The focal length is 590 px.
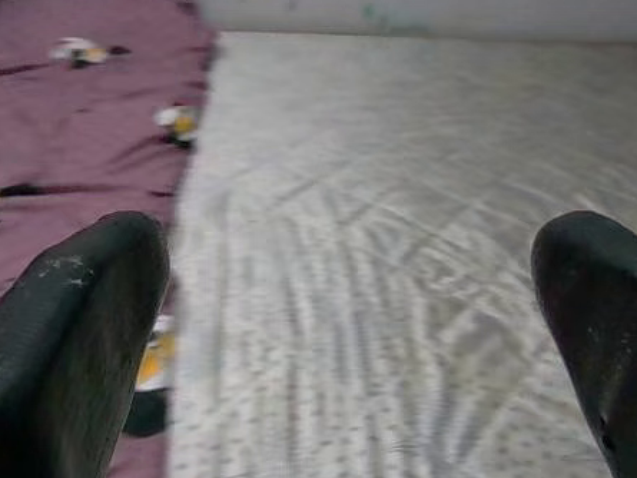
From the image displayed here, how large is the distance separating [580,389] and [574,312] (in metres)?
0.01

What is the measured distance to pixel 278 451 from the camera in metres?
0.49

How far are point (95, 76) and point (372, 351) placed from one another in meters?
0.69

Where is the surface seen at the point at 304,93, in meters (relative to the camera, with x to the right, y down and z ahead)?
(-0.027, -0.264, 1.050)

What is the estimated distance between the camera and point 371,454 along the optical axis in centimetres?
49.2

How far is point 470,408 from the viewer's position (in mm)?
535

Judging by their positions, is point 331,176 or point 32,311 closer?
point 32,311

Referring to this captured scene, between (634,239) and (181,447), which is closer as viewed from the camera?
(634,239)

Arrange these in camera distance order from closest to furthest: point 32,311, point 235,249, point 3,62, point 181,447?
point 32,311, point 181,447, point 235,249, point 3,62

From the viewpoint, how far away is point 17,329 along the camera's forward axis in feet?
0.21

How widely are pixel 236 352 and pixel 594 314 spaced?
0.51 metres

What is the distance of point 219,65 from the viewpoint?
3.701 feet

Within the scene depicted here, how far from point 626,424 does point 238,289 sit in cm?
57.4

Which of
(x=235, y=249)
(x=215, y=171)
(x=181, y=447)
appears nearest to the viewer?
(x=181, y=447)

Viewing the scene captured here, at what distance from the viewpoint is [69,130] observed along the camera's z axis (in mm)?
829

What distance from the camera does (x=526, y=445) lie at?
0.51m

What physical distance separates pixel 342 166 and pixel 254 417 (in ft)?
1.45

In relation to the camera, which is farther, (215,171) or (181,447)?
(215,171)

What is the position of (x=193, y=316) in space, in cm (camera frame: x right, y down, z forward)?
(-12.8, 8.0, 60.0)

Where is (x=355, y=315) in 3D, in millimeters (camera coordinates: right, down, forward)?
(39, 80, 618)

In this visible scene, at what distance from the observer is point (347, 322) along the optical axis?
609 millimetres

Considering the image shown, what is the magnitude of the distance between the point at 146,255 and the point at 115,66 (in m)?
1.01

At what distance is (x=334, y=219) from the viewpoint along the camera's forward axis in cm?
75.2
